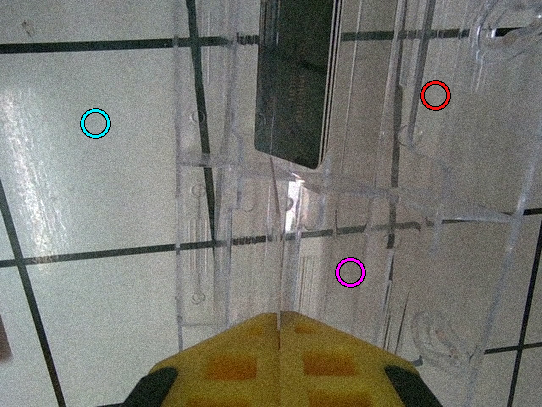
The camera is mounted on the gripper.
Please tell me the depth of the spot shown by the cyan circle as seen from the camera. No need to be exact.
6 in
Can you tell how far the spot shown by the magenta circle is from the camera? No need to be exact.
8 in
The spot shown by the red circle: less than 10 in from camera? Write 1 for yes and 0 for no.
1
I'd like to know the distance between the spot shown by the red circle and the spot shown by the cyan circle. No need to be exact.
7 in
